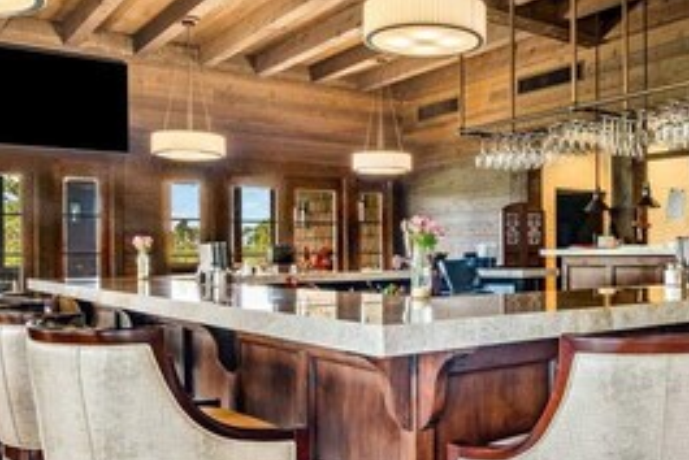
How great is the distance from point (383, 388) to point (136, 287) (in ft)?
7.04

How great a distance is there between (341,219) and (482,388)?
830cm

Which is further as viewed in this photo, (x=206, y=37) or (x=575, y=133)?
(x=206, y=37)

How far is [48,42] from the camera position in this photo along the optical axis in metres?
8.47

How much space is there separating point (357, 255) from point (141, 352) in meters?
8.74

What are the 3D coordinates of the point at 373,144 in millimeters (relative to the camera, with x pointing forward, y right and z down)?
(10609, 454, -1189)

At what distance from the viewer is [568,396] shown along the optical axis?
142 cm

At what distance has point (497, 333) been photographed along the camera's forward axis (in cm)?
176

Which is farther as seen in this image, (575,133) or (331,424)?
(575,133)

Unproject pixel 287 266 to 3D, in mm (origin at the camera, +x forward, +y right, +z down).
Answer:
(6999, -475, 334)

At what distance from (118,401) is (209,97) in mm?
8105

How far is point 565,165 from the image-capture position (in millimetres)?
9525

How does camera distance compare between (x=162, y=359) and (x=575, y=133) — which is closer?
(x=162, y=359)

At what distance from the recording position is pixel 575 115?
18.3ft

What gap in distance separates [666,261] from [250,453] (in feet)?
16.7

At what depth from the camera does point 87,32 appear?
307 inches

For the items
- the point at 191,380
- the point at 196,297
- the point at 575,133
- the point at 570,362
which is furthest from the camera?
the point at 575,133

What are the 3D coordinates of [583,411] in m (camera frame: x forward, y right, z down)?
(1.40, 0.46, 0.35)

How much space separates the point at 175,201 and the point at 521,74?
4424 mm

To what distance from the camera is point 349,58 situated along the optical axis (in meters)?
9.29

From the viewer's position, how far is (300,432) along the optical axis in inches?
76.8

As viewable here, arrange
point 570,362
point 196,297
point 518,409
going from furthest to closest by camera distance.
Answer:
point 196,297 → point 518,409 → point 570,362

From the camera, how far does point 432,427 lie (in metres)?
1.90
